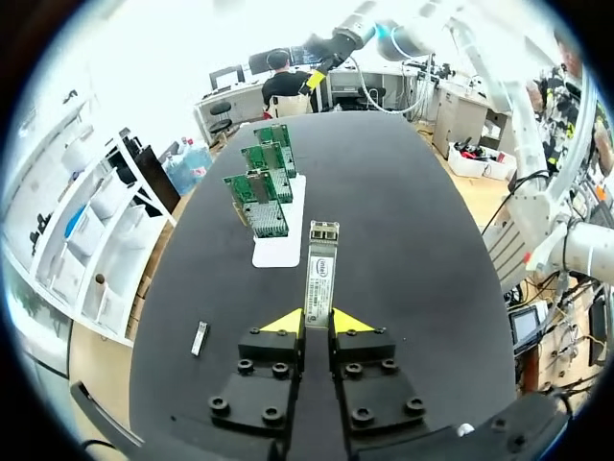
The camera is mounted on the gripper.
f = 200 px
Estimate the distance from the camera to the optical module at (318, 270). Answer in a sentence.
The z-distance from the camera to the optical module at (318, 270) is 0.120 m.
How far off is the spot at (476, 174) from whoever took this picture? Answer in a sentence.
The distance between the camera and the spot at (476, 174) comes out to 1.467 m.
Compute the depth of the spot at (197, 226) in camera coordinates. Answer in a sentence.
The distance between the lens and the spot at (197, 226) is 0.402 m.
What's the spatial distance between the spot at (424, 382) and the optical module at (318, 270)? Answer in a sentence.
The actual distance between the spot at (424, 382) and the optical module at (318, 270) is close to 0.229 m.
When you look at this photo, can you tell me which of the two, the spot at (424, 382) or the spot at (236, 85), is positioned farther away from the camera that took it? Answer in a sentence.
Comparing the spot at (236, 85) and the spot at (424, 382), the more distant object is the spot at (236, 85).
